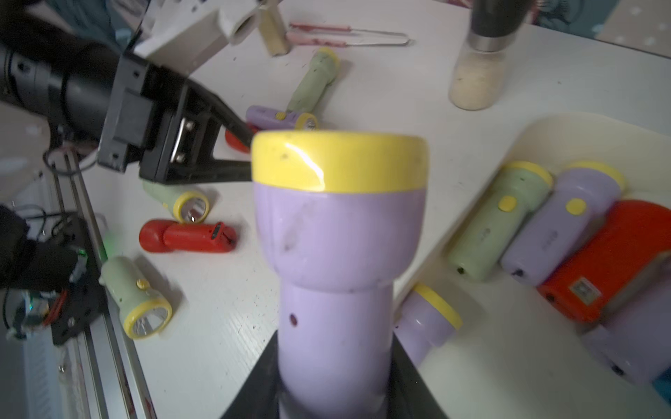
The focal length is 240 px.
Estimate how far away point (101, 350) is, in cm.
30.4
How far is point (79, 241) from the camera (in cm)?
38.0
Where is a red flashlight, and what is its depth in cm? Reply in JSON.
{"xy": [166, 236], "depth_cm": 31.0}
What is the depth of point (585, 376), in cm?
19.2
